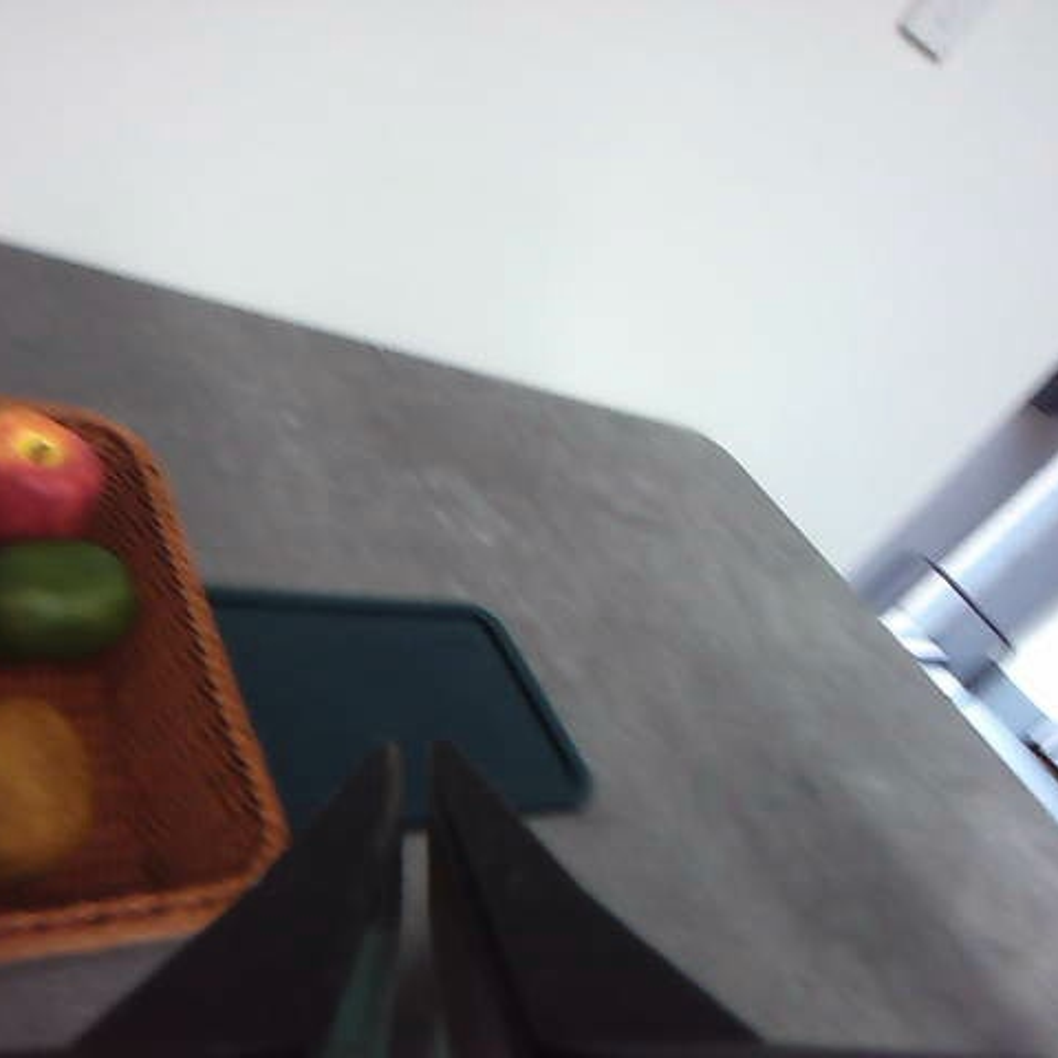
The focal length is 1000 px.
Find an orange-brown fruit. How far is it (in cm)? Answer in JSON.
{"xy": [14, 785], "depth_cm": 35.8}
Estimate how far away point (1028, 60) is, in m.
1.027
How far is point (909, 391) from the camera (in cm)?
138.3
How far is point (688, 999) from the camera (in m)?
0.072
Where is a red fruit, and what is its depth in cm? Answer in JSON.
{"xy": [23, 468], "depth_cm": 45.4}
